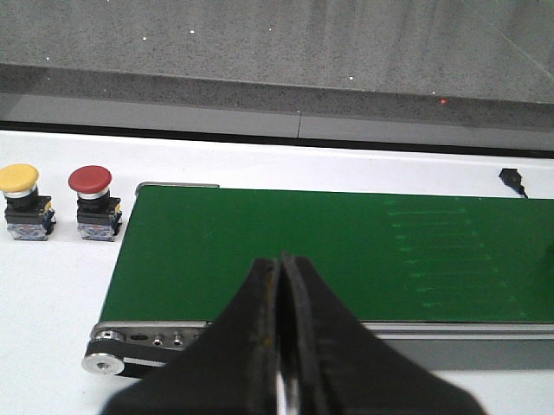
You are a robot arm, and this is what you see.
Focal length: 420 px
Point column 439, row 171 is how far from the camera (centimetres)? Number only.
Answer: 59.2
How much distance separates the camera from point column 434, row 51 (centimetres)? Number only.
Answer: 67.0
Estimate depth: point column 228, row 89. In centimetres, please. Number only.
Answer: 55.0
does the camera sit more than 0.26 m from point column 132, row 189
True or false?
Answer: True.
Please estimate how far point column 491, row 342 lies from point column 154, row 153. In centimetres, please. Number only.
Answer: 44.0
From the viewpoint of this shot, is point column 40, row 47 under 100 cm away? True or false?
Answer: True.
